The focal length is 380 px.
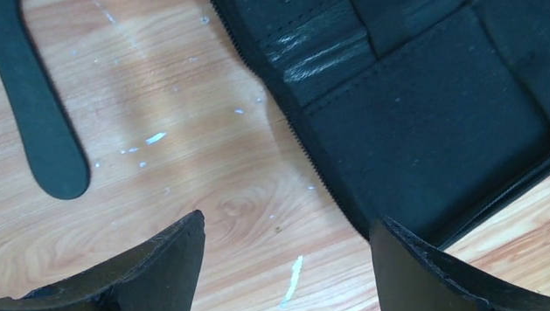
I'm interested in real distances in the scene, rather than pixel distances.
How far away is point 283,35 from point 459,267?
0.373 feet

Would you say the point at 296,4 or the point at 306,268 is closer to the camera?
the point at 296,4

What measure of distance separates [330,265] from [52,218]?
5.49 inches

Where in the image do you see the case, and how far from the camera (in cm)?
[455, 79], 17.3 cm

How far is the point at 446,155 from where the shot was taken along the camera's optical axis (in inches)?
6.71

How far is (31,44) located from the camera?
0.146 m

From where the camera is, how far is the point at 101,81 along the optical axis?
0.157m

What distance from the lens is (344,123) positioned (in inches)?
6.71

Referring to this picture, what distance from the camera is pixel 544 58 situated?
0.569ft

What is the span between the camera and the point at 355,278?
21.7cm

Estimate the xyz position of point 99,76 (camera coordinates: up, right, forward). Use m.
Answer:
(0.032, -0.070, 0.156)

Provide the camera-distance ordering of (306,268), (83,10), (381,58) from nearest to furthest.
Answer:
1. (83,10)
2. (381,58)
3. (306,268)

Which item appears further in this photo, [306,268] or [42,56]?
[306,268]

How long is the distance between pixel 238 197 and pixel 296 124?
0.047 meters

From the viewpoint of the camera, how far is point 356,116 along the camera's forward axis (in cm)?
17.1

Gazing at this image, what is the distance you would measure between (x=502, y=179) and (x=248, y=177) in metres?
0.118

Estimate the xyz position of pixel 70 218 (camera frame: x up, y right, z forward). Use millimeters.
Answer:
(-28, -90, 168)

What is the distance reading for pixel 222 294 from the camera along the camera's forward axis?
7.78 inches
